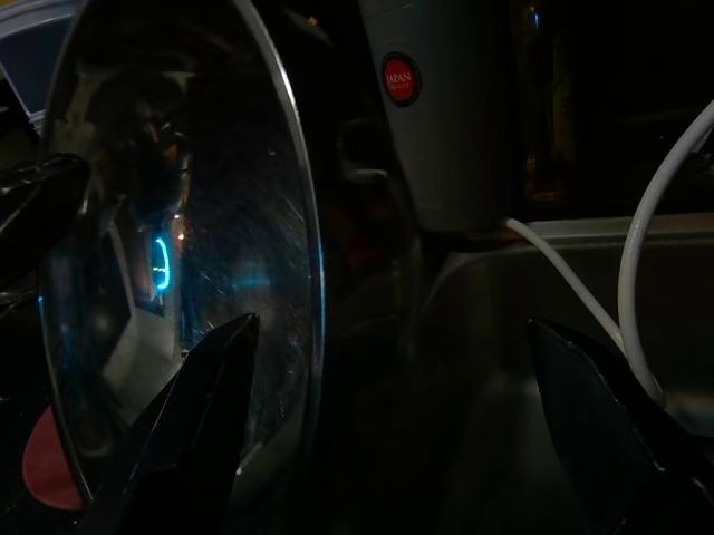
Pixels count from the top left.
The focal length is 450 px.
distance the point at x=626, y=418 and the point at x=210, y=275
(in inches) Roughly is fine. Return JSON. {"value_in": 5}
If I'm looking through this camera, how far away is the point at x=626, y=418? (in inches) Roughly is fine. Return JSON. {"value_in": 3}
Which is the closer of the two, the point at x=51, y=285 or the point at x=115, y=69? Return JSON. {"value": "point at x=115, y=69"}
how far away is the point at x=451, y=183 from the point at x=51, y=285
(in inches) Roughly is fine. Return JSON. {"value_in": 14}
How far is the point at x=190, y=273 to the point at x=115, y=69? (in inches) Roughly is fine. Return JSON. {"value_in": 3}
